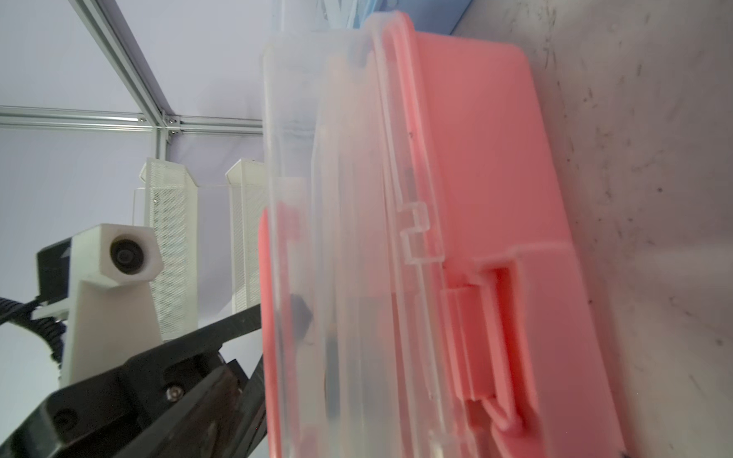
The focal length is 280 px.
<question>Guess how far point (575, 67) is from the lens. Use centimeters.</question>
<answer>The camera sees point (575, 67) at a depth of 12.9 centimeters.</answer>
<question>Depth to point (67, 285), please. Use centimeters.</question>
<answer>The range from the camera to point (67, 285) is 14.3 centimeters.</answer>
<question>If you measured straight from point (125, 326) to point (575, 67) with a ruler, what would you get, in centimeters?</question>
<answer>The distance from point (125, 326) to point (575, 67) is 25.9 centimeters.</answer>
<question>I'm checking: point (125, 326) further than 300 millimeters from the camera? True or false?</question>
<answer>False</answer>
